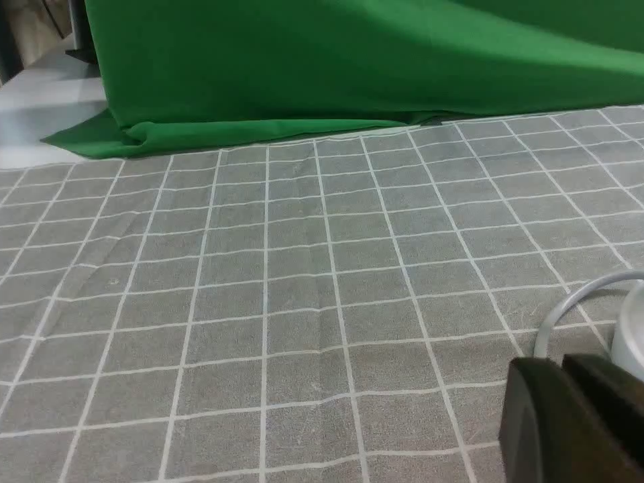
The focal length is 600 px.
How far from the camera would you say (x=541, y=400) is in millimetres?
99

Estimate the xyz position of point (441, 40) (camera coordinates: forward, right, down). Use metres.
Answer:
(0.593, 0.116, -0.196)

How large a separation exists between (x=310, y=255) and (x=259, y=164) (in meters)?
0.17

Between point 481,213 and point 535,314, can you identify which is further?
point 481,213

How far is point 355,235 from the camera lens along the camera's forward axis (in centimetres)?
45.7

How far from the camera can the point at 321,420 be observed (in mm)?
316

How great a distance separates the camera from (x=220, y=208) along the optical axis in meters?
0.52

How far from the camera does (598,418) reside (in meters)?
0.09

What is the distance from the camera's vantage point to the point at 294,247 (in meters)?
0.46

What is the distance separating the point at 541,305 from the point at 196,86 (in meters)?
0.41

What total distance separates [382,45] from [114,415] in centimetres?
42.4

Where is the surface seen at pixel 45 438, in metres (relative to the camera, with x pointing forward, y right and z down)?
(0.328, -0.149, 0.106)

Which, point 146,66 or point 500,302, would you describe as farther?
point 146,66

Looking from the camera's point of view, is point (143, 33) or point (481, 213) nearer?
point (481, 213)

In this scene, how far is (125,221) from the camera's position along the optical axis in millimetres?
516

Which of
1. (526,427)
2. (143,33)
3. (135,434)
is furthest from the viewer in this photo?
(143,33)

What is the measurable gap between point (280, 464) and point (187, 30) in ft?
1.45

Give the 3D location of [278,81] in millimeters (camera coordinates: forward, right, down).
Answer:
(616, -44, -162)

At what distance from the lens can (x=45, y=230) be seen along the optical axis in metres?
0.52

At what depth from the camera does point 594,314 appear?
1.169 feet

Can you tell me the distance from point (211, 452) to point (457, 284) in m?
0.19

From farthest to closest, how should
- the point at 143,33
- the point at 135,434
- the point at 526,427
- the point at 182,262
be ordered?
the point at 143,33
the point at 182,262
the point at 135,434
the point at 526,427
